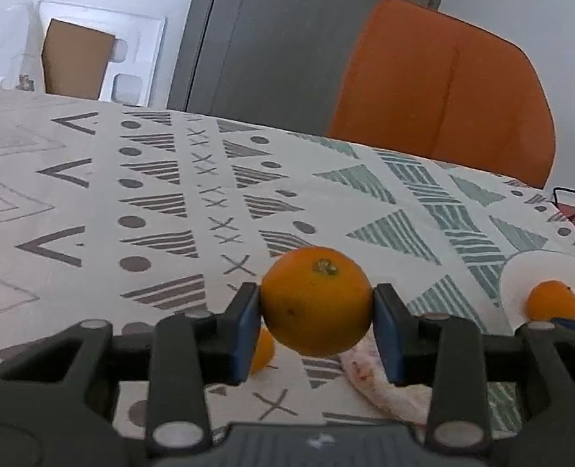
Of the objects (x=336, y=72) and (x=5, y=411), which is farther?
(x=336, y=72)

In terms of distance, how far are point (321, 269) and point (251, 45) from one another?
1606mm

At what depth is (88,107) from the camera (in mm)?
418

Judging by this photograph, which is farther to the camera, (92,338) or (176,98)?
(176,98)

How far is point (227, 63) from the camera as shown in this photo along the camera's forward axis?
1.614 m

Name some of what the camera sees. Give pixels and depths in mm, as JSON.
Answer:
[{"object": "plate", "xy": [530, 267], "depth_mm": 352}]

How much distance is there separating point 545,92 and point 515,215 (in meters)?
0.858

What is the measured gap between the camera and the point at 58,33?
1375 millimetres

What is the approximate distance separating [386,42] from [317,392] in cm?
61.0

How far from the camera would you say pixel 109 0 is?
1.392 meters

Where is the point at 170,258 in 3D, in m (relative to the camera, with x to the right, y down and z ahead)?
(-0.072, 0.016, 0.290)

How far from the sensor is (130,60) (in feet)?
4.966

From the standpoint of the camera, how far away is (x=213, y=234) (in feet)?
1.057

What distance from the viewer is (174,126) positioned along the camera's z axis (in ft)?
1.440

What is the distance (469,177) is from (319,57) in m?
1.258

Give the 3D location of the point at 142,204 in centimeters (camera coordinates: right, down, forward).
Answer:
(-10.3, -1.9, 33.0)

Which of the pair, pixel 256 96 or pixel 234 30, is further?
pixel 256 96

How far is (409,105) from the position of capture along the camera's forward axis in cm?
76.1
